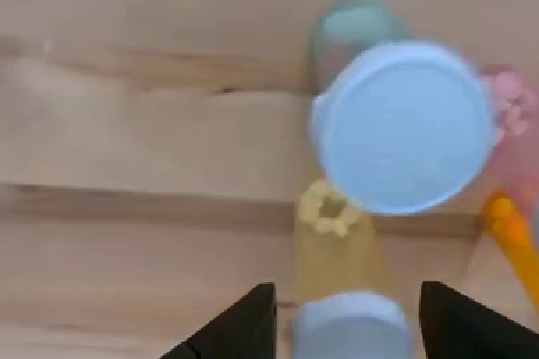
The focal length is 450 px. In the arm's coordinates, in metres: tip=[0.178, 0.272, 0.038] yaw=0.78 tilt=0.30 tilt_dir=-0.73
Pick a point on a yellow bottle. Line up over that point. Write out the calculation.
Yellow bottle: at (334, 267)
Going straight down, the gripper lands at: (356, 299)
Error right in the picture ≈ -0.005 m
Error up in the picture ≈ 0.009 m
Picture right, in the arm's axes = (cos(yaw), sin(yaw)) = (cos(0.78), sin(0.78)) = (0.711, 0.703)
Picture up, in the arm's axes = (-sin(yaw), cos(yaw)) = (-0.703, 0.711)
Move = error right × picture right + error up × picture up = -0.005 × (0.711, 0.703) + 0.009 × (-0.703, 0.711) = (-0.010, 0.003) m
New position = tip + move = (0.178, 0.272) + (-0.010, 0.003) = (0.168, 0.275) m
Distance to move = √((-0.010)² + 0.003²) = 0.010 m
Lined up before moving (within 0.02 m)? 0.010 < 0.02, so yes
